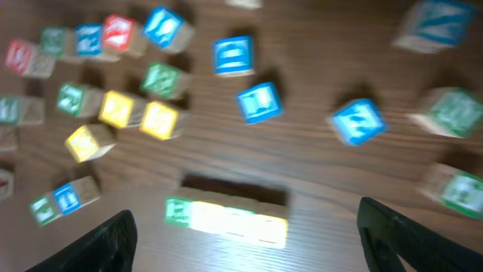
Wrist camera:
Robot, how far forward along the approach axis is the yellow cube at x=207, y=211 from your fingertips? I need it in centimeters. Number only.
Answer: 11.6
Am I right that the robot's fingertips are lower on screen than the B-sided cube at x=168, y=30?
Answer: yes
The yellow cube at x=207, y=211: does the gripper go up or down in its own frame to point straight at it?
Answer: down
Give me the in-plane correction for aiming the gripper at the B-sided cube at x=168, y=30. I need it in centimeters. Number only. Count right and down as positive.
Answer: -6.8, -6.5
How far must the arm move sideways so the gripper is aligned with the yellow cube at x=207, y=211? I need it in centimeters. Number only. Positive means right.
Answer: -3.2
